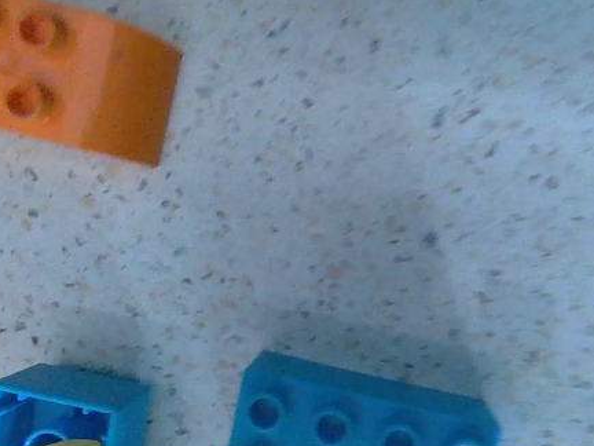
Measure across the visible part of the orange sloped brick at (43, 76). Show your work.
True size ≈ 3.1 cm
Edge pixels: (29, 137), (62, 4)
Size in the image = √((62 − 29)² + (137 − 4)²) = 137 px
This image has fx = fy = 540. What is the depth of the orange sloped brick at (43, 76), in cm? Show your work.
Depth = focal length × true size ÷ size in the image = 540 × 3.1 ÷ 137 = 12.2 cm
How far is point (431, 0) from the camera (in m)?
0.139
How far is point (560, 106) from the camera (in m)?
0.140
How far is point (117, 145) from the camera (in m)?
0.132
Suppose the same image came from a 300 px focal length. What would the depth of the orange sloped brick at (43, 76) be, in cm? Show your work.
Depth = focal length × true size ÷ size in the image = 300 × 3.1 ÷ 137 = 6.8 cm
